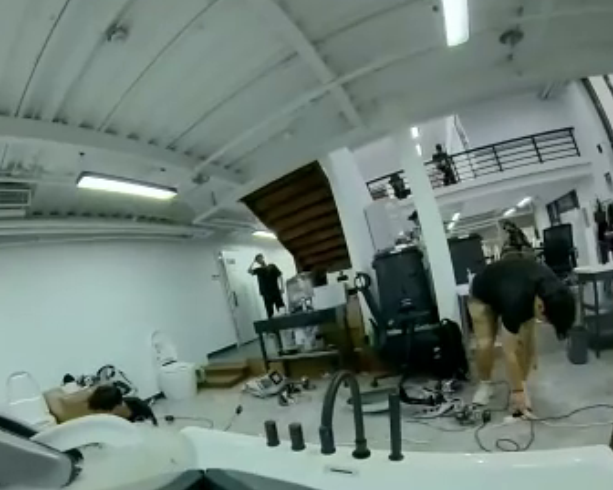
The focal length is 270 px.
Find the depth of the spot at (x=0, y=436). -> Maybe 7.1cm.
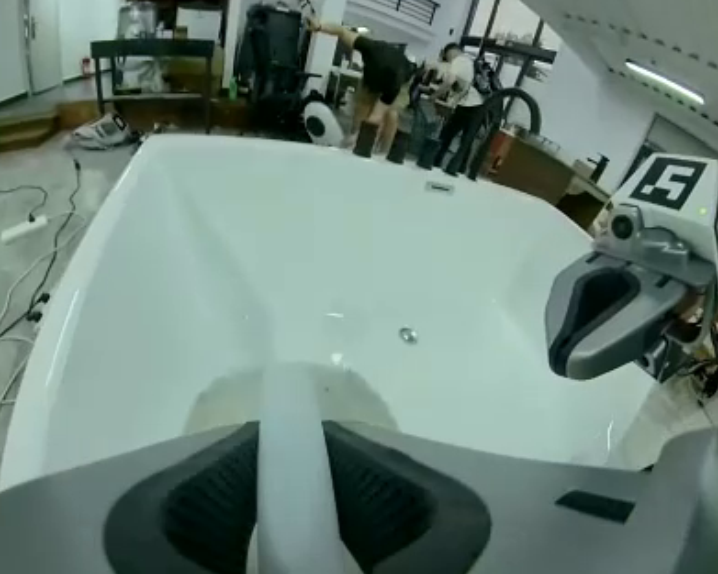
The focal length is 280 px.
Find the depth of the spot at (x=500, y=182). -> Maybe 172.5cm.
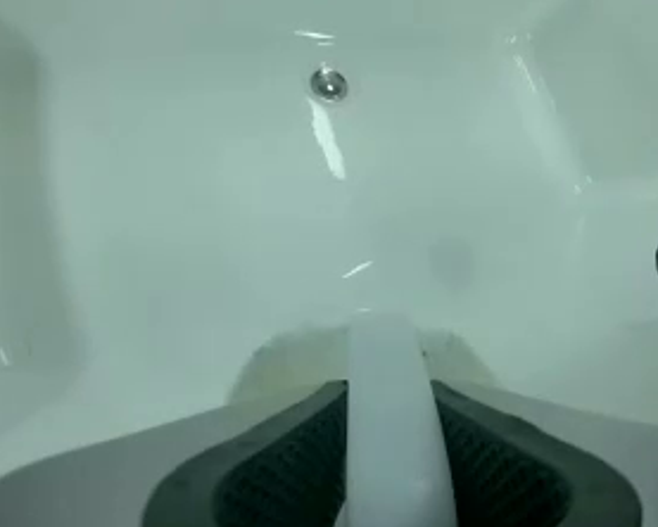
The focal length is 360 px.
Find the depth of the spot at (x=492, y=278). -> Maybe 61.1cm.
